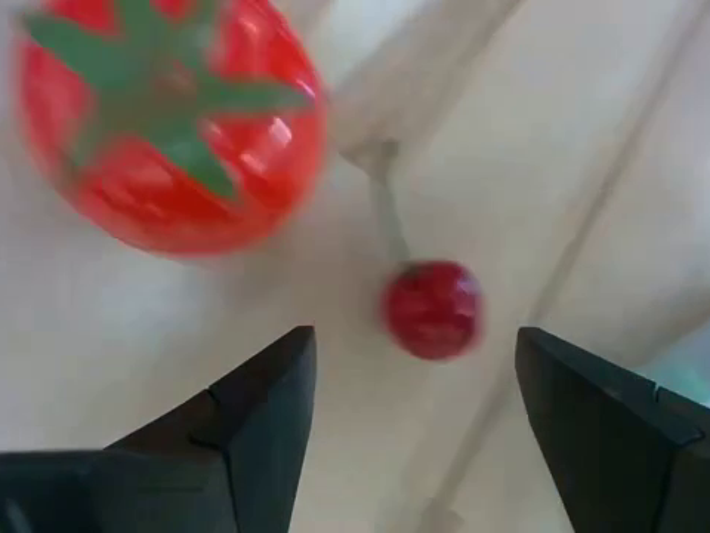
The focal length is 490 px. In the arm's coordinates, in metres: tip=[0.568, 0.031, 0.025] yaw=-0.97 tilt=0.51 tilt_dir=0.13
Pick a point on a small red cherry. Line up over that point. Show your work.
Small red cherry: at (431, 310)
Where the gripper would land: (402, 340)
Error right in the image ≈ 0.006 m
Error up in the image ≈ 0.008 m
Image right, in the arm's axes = (cos(yaw), sin(yaw)) = (cos(-0.97), sin(-0.97)) = (0.565, -0.825)
Image up, in the arm's axes = (-sin(yaw), cos(yaw)) = (0.825, 0.565)
Move = error right × image right + error up × image up = 0.006 × (0.565, -0.825) + 0.008 × (0.825, 0.565) = (0.010, 0.000) m
New position = tip + move = (0.568, 0.031) + (0.010, 0.000) = (0.578, 0.031) m
Length of the move = √(0.010² + 0.000²) = 0.010 m
Lined up before moving (within 0.02 m)? 0.010 < 0.02, so yes
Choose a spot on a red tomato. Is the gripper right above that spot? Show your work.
Red tomato: at (167, 122)
Where the gripper would land: (402, 340)
Error right in the image ≈ -0.053 m
Error up in the image ≈ 0.039 m
Image right, in the arm's axes = (cos(yaw), sin(yaw)) = (cos(-0.97), sin(-0.97)) = (0.565, -0.825)
Image up, in the arm's axes = (-sin(yaw), cos(yaw)) = (0.825, 0.565)
Move = error right × image right + error up × image up = -0.053 × (0.565, -0.825) + 0.039 × (0.825, 0.565) = (0.002, 0.066) m
New position = tip + move = (0.568, 0.031) + (0.002, 0.066) = (0.570, 0.097) m
Length of the move = √(0.002² + 0.066²) = 0.066 m
Lined up (within 0.02 m)? 0.066 ≥ 0.02, so no
